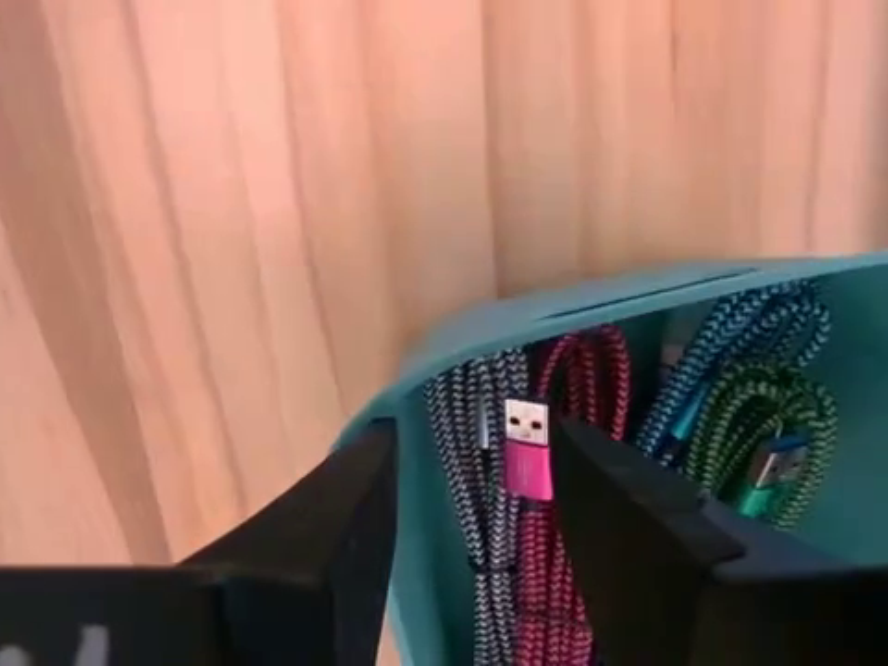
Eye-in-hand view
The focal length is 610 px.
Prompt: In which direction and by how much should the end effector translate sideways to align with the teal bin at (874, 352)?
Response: 109 mm to the right to line up with the teal bin at (874, 352).

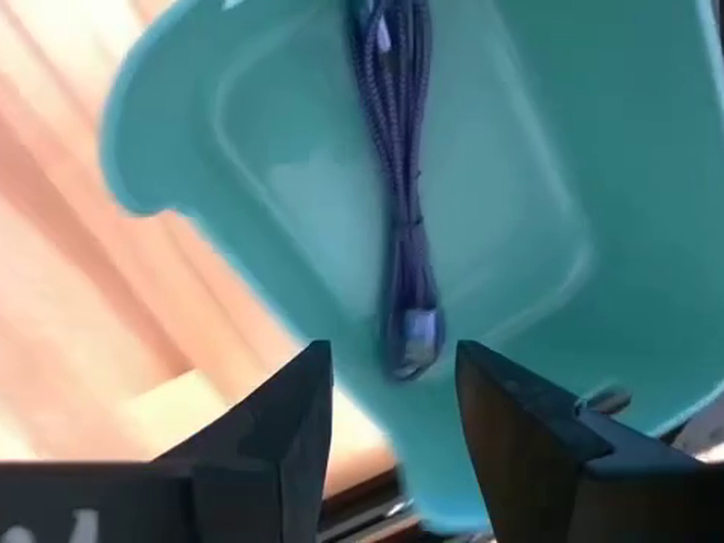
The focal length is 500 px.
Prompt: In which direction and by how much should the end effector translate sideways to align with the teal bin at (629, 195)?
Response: 100 mm to the right to line up with the teal bin at (629, 195).

